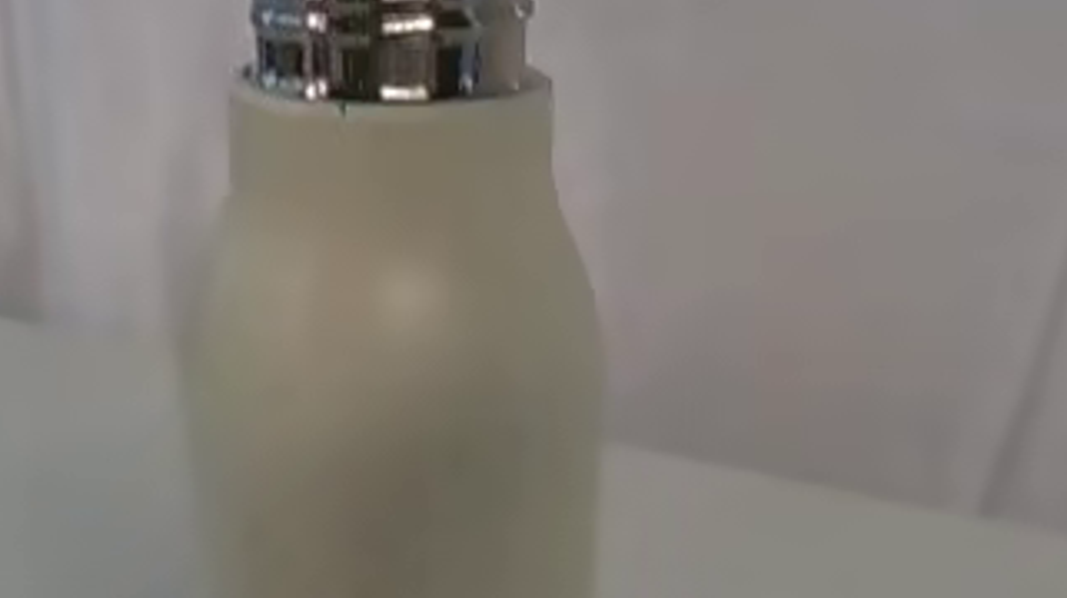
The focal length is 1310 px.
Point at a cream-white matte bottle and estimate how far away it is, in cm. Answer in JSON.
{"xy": [390, 323], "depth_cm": 17.3}
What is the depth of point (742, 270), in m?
0.563
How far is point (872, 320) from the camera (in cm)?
54.7
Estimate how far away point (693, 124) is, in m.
0.550
